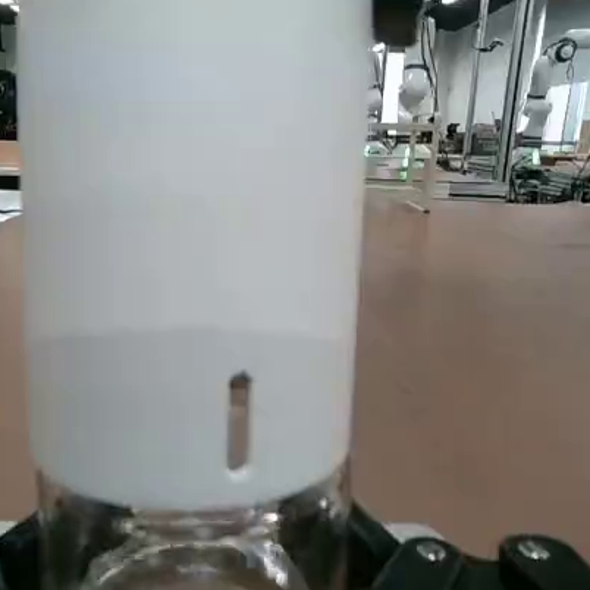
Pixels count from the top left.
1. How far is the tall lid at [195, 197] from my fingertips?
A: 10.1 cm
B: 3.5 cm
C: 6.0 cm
A
